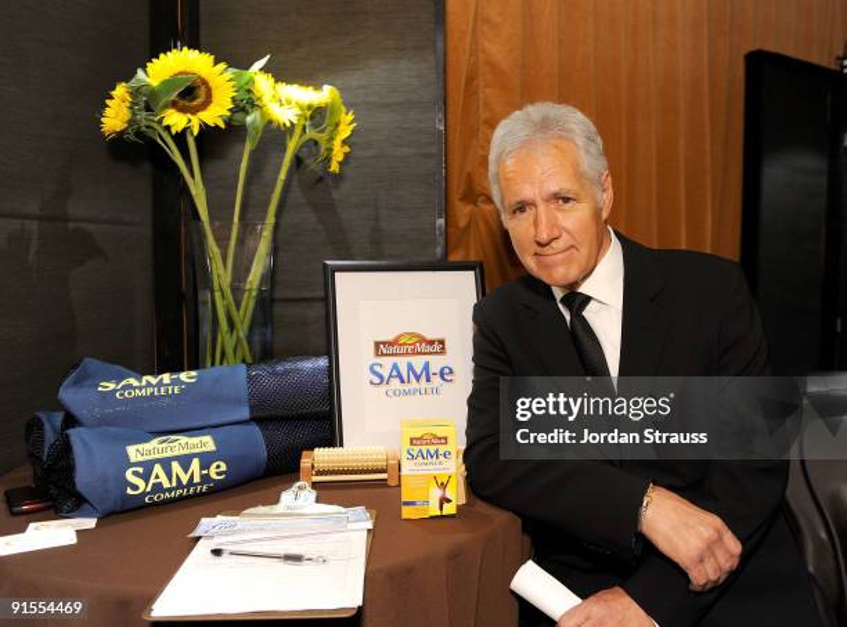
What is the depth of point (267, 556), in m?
0.99
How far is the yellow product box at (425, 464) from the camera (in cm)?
117.6
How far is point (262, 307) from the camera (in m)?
1.56
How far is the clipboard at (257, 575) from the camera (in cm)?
84.2
